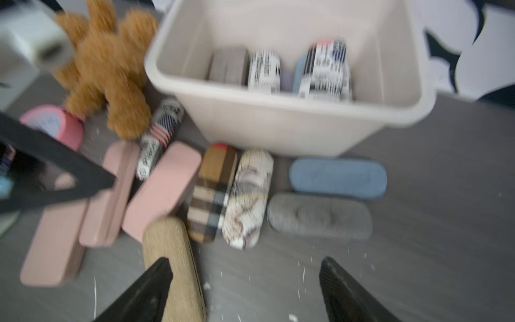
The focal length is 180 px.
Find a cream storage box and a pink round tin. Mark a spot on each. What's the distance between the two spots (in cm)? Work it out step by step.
Cream storage box: pixel (278, 125), depth ≈ 25.5 cm
Pink round tin: pixel (53, 125), depth ≈ 35.7 cm
Offset across the image ≈ 43.2 cm
Depth offset = 35.7 - 25.5 = 10.2 cm
Straight-line distance = sqrt(offset across the image^2 + depth offset^2) = sqrt(43.2^2 + 10.2^2) = 44.4 cm
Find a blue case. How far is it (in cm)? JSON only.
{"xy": [338, 178], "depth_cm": 29.2}
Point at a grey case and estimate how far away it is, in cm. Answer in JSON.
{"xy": [319, 217], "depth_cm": 27.0}
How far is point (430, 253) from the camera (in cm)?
28.7
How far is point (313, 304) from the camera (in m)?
0.270
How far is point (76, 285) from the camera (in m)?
0.294
